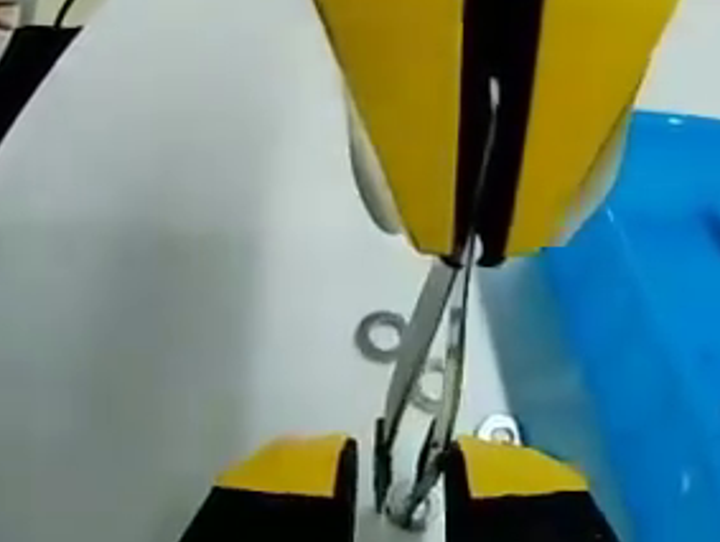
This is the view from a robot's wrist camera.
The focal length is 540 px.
Q: Tell me whether pixel x=39, y=72 is closer to the camera than pixel x=469, y=393. Answer yes or no.
A: no
Q: Depth to pixel x=278, y=342, please. Answer in cm. Leave out the unit.
A: 17.0
Q: What depth does the camera see pixel x=105, y=438 at, in cm? Leave out the unit.
A: 14.2
Q: Looking at this photo, what's the depth of pixel x=220, y=151, in cm? Leave out the unit.
A: 22.8
Q: Estimate depth: pixel x=143, y=321. Answer in cm. Leave out the unit.
A: 16.9
